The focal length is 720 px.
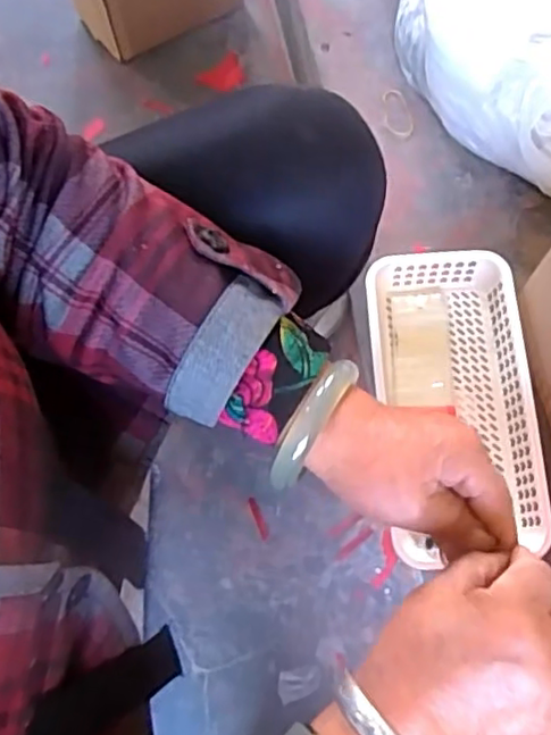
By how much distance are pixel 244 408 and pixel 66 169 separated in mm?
148

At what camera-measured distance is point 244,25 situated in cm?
98.4

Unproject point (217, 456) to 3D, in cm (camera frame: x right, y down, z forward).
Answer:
(-6.5, 10.1, 83.3)

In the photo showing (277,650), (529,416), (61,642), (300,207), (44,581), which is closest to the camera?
(44,581)

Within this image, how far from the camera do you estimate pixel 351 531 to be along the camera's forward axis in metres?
0.799

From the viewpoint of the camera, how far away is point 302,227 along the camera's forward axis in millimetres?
434

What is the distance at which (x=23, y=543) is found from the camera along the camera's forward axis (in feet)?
0.920

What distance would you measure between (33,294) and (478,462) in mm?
232

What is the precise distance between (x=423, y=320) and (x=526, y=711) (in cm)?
42.2

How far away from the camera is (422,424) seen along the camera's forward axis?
13.62 inches

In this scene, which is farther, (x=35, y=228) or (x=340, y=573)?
(x=340, y=573)

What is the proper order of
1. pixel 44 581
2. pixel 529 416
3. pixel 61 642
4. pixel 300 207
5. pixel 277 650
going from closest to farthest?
pixel 44 581, pixel 61 642, pixel 300 207, pixel 529 416, pixel 277 650

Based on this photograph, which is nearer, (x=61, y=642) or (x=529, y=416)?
(x=61, y=642)

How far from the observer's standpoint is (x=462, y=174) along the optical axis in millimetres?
703

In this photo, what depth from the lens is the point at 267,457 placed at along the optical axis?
2.771ft

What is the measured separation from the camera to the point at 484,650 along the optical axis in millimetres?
285

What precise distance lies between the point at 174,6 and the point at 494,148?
53.7 cm

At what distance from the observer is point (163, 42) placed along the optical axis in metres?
0.994

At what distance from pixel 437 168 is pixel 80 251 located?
17.99 inches

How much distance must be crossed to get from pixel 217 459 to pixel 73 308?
0.494m

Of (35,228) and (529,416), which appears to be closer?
(35,228)

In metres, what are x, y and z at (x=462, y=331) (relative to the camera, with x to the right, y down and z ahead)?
(0.175, -0.034, 0.653)

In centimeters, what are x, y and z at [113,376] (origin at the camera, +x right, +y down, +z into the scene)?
(-8.7, 0.4, 39.4)
